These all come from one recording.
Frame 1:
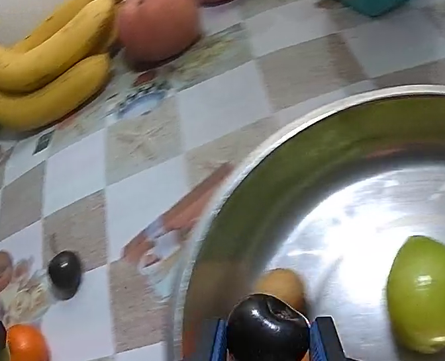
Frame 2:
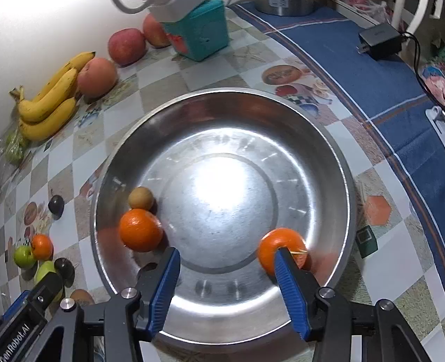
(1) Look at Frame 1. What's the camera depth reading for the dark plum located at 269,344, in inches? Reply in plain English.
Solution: The z-distance from the camera to the dark plum located at 269,344 is 4.4 inches.
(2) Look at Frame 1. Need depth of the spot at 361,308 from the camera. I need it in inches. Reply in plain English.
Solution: The spot at 361,308 has a depth from the camera of 7.1 inches.
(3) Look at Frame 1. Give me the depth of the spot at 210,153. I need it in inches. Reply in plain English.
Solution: From where the picture was taken, the spot at 210,153 is about 10.6 inches away.
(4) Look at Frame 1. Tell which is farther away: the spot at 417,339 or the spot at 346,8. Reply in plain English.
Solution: Of the pair the spot at 417,339 and the spot at 346,8, the one farther out is the spot at 346,8.
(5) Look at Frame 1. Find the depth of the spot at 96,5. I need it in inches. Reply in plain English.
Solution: The camera is separated from the spot at 96,5 by 13.2 inches.
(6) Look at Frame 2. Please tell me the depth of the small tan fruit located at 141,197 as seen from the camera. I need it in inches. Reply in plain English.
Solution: From the lens, the small tan fruit located at 141,197 is about 7.5 inches away.
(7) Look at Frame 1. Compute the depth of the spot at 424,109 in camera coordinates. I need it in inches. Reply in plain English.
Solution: The camera depth at the spot at 424,109 is 7.6 inches.
